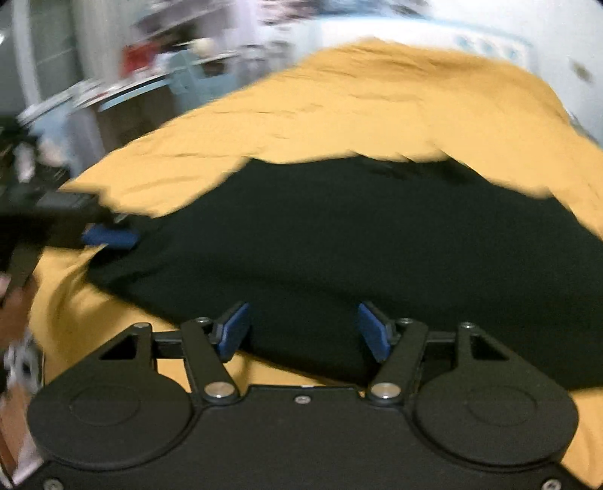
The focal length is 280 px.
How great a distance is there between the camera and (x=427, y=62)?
1141mm

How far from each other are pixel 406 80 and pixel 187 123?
1.069 metres

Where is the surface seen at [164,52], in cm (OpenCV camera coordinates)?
(-130.3, -180.3, 193.3)

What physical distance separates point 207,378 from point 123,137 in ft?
9.167

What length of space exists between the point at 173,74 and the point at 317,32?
111.2 centimetres

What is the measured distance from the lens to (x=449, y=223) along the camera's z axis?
247 mm

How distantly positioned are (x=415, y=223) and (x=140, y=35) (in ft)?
9.659

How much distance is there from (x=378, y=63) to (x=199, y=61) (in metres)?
1.203

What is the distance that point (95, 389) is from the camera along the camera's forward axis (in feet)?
0.160

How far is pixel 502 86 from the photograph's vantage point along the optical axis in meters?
0.984

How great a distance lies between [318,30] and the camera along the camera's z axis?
5.014ft

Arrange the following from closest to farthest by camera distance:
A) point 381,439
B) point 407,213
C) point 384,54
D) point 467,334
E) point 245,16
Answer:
point 381,439 < point 467,334 < point 407,213 < point 384,54 < point 245,16

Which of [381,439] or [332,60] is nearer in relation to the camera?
[381,439]

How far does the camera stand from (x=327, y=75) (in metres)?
1.234

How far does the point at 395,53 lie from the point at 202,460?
65.29 inches

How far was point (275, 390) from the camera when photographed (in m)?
0.061

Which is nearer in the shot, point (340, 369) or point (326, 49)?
point (340, 369)

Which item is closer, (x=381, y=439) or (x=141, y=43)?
(x=381, y=439)

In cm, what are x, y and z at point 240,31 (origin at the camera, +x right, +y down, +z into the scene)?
(-46.4, -158.3, 160.3)

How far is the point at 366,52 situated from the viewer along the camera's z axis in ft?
4.108

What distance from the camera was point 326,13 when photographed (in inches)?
56.08

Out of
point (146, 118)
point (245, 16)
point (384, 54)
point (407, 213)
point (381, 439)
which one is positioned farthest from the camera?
point (146, 118)

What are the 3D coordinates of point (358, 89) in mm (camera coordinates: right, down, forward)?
(221, -613, 979)
